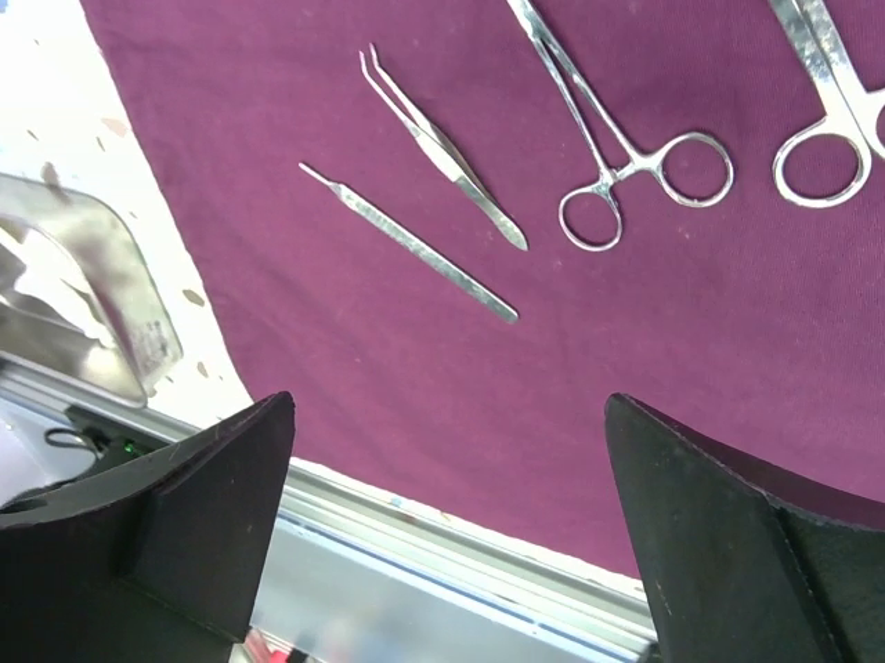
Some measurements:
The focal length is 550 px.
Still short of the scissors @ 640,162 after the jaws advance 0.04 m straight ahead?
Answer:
Yes
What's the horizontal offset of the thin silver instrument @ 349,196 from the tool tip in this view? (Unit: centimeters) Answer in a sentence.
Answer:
The lateral offset of the thin silver instrument @ 349,196 from the gripper fingertips is 4.8 cm left.
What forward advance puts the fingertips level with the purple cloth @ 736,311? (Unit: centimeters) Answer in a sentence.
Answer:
Along the gripper's pointing direction, the purple cloth @ 736,311 lies ahead of the fingertips by 6.6 cm.
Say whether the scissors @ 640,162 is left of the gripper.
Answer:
No
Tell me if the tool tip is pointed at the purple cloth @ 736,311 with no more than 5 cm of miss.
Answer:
No
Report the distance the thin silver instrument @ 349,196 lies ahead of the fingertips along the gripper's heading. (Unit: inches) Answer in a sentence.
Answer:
The thin silver instrument @ 349,196 lies ahead of the gripper tips, along the gripper axis, by 5.3 in.
